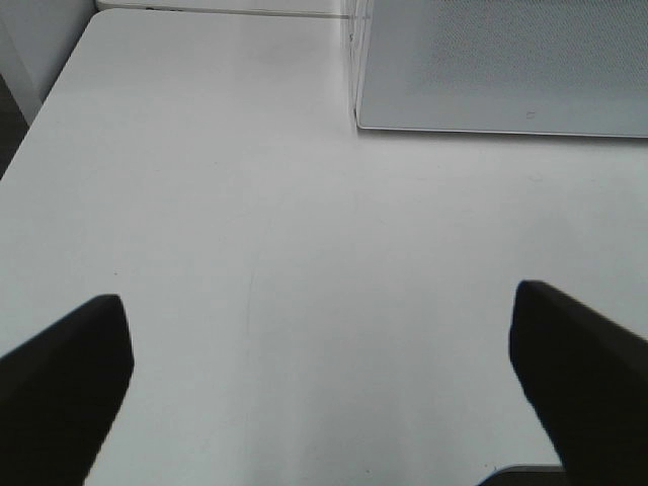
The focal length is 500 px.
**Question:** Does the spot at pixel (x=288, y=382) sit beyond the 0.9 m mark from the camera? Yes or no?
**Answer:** No

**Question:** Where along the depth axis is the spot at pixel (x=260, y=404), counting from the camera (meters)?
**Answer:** 0.355 m

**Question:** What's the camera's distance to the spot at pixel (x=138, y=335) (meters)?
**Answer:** 0.385 m

